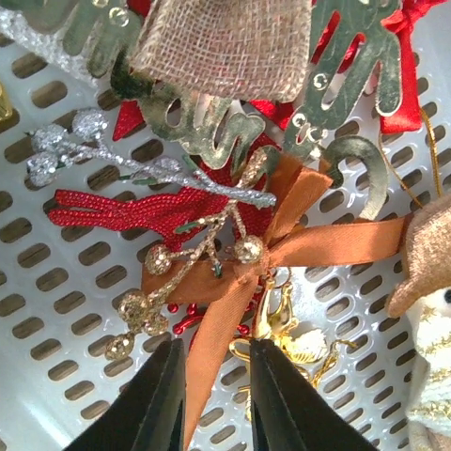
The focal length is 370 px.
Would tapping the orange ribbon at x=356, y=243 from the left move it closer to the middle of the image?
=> no
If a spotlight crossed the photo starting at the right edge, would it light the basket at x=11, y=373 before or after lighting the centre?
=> after
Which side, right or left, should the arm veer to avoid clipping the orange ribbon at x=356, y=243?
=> left
